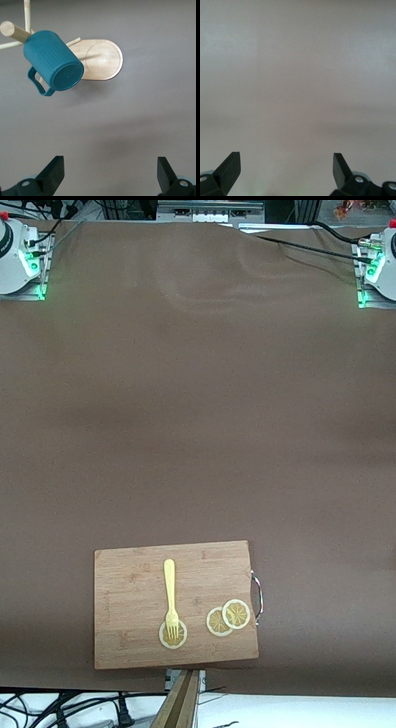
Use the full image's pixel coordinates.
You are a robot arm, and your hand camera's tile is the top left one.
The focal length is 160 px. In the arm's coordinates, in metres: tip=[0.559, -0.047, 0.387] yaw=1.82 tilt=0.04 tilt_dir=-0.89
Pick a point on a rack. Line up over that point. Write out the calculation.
Rack: pixel (14, 32)
Spot straight below the gripper: (122, 106)
Offset right in the image ≈ -0.172 m
Offset up in the image ≈ 0.170 m
Image right, in the arm's axes = (cos(yaw), sin(yaw)) = (cos(1.82), sin(1.82)) = (-0.247, 0.969)
Image up, in the arm's axes = (-sin(yaw), cos(yaw)) = (-0.969, -0.247)
Move = offset right × image right + offset up × image up = -0.172 × (-0.247, 0.969) + 0.170 × (-0.969, -0.247) = (-0.122, -0.209) m
New position = tip + move = (0.559, -0.047) + (-0.122, -0.209) = (0.437, -0.256) m
Length of the move = √((-0.122)² + (-0.209)²) = 0.242 m
Lined up already (within 0.02 m)? 0.242 ≥ 0.02, so no
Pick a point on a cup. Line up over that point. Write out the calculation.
Cup: pixel (54, 61)
Spot straight below the gripper: (122, 106)
Offset right in the image ≈ -0.107 m
Offset up in the image ≈ 0.119 m
Image right, in the arm's axes = (cos(yaw), sin(yaw)) = (cos(1.82), sin(1.82)) = (-0.247, 0.969)
Image up, in the arm's axes = (-sin(yaw), cos(yaw)) = (-0.969, -0.247)
Move = offset right × image right + offset up × image up = -0.107 × (-0.247, 0.969) + 0.119 × (-0.969, -0.247) = (-0.089, -0.133) m
New position = tip + move = (0.559, -0.047) + (-0.089, -0.133) = (0.470, -0.180) m
Length of the move = √((-0.089)² + (-0.133)²) = 0.160 m
Lined up already (within 0.02 m)? 0.160 ≥ 0.02, so no
